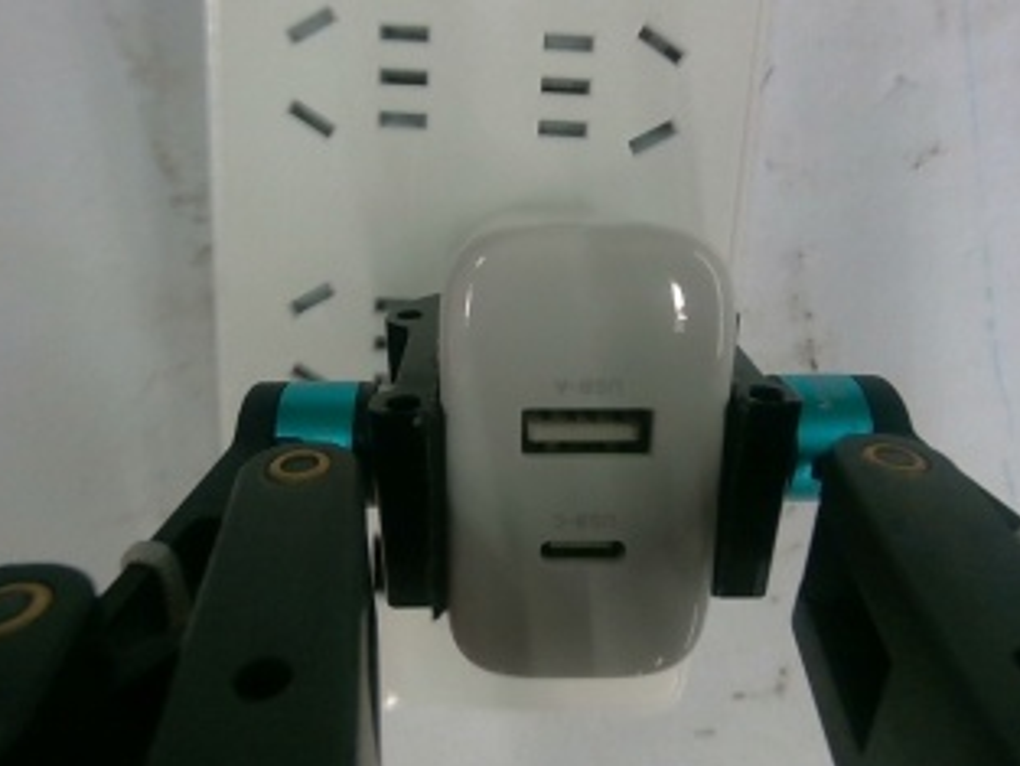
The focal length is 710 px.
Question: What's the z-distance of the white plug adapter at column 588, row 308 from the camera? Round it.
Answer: Roughly 8 centimeters.

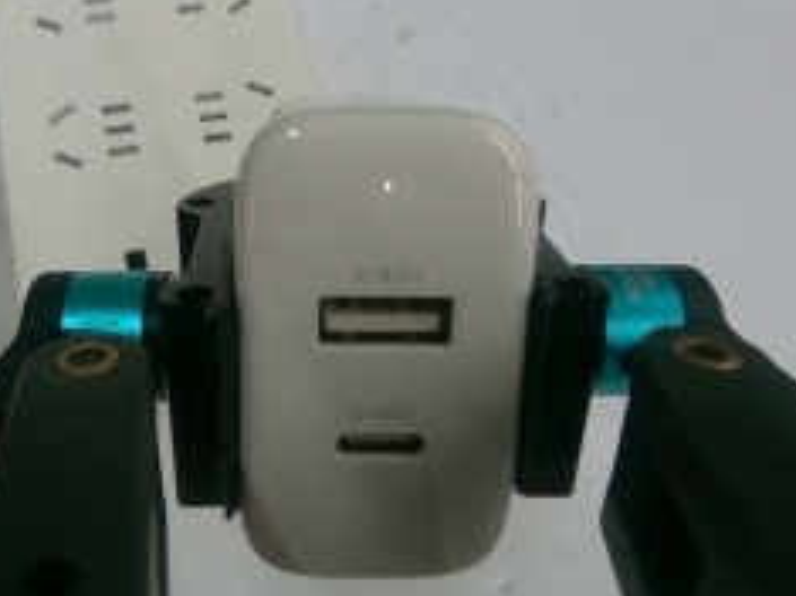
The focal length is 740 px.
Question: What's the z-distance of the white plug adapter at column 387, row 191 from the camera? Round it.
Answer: Roughly 9 centimeters.

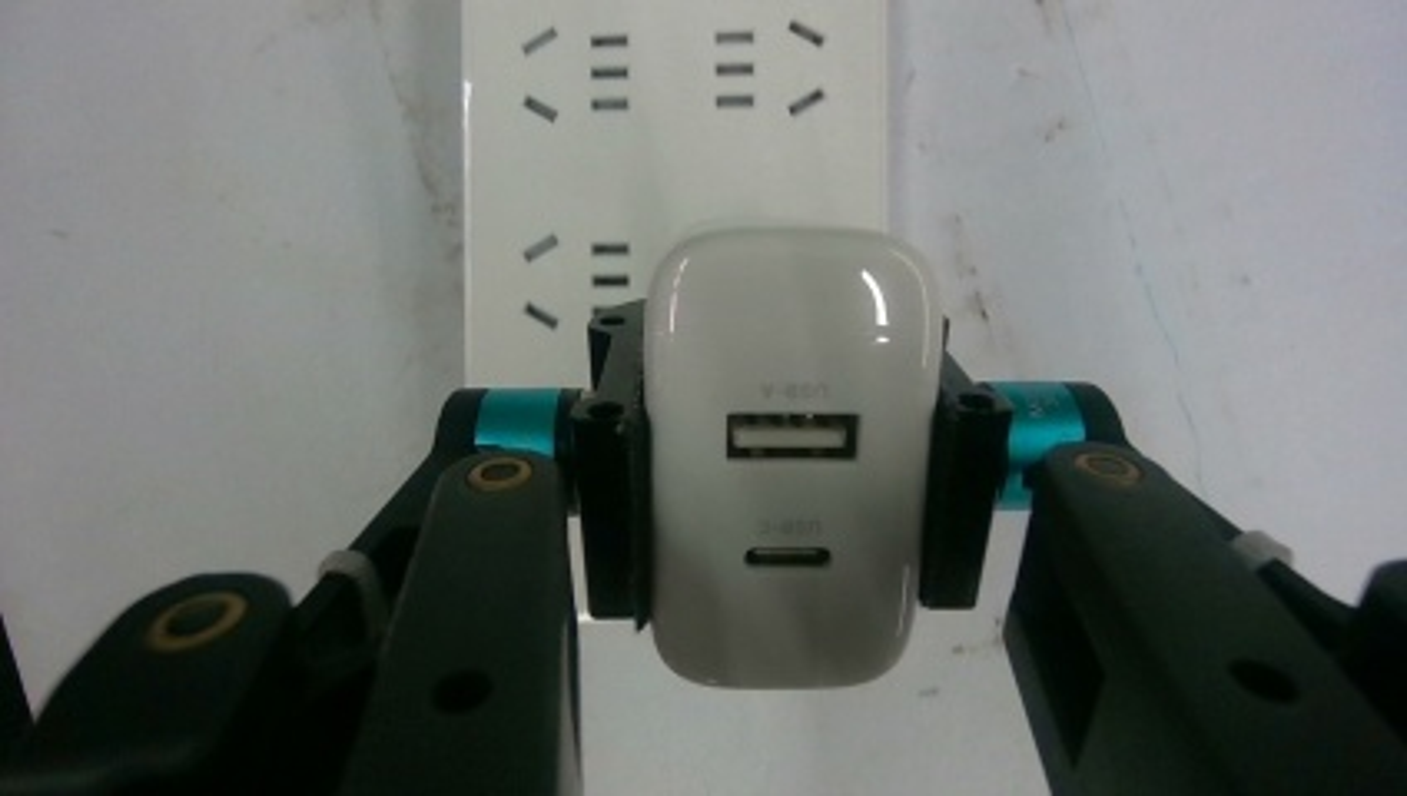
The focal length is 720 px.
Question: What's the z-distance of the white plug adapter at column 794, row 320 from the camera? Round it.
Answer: Roughly 9 centimeters.

